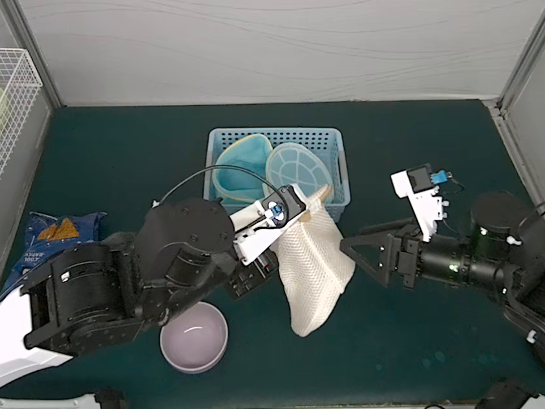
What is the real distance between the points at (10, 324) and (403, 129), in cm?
101.0
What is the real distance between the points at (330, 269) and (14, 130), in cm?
52.8
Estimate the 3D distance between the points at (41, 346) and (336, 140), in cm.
78.7
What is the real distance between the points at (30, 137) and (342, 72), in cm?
80.7
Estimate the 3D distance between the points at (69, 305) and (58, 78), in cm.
94.9
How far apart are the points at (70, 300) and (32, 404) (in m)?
0.28
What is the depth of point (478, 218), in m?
0.51
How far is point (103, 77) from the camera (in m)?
1.20
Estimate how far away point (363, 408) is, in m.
0.79
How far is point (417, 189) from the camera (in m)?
0.59
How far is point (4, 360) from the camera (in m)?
0.37
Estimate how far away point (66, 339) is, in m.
0.38
